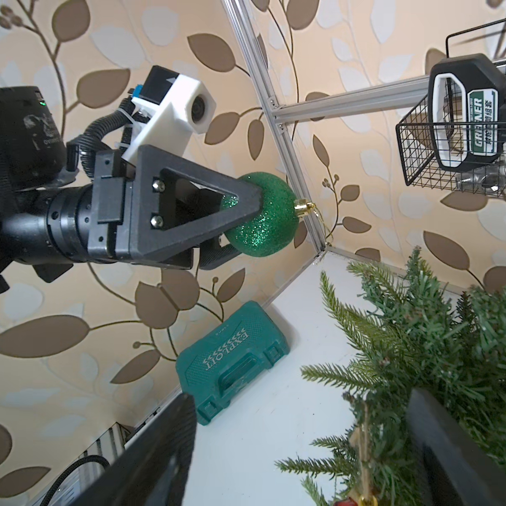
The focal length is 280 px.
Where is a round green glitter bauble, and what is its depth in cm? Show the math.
Position in the image: (263, 219)
Edges: (257, 256), (277, 177)
Size in pixels = sqrt((277 - 257)^2 + (256 - 177)^2) = 81 px
True size: about 5.2 cm
Depth = focal length * true size / size in pixels = 280 * 5.2 / 81 = 18.0 cm
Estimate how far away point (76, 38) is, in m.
0.52
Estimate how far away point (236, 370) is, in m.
0.65
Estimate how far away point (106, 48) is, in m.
0.55
